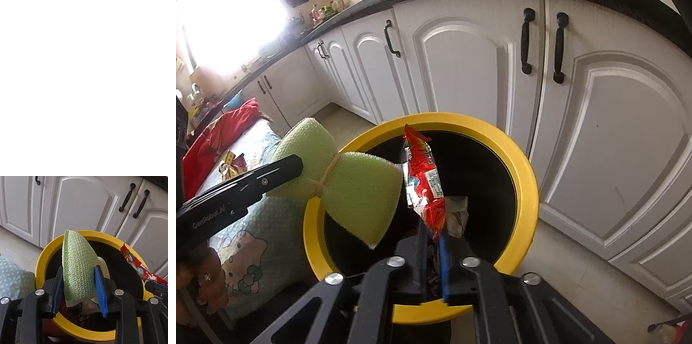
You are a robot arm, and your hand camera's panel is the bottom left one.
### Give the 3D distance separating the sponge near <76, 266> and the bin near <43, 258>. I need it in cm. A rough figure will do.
14 cm.

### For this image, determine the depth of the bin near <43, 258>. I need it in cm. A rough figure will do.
23 cm.

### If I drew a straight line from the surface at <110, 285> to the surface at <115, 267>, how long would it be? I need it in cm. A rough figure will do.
28 cm.

